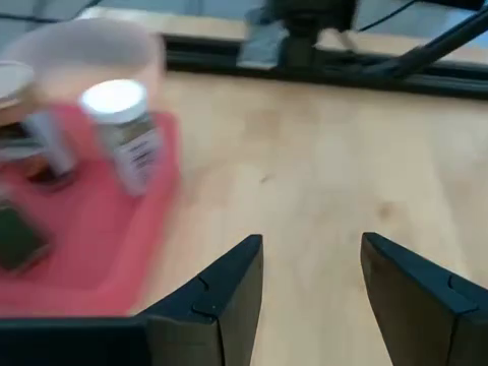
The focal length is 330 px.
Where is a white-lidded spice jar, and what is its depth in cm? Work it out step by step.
Location: (115, 100)
Endpoints: (106, 146), (151, 121)
Size in pixels = sqrt((151 - 106)^2 + (146 - 121)^2) = 51 px
Actual size: about 4.3 cm
Distance from the camera = focal length * actual size / size in pixels = 330 * 4.3 / 51 = 27.8 cm
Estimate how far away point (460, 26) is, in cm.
41.6
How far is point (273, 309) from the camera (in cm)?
27.1
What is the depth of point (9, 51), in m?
0.366
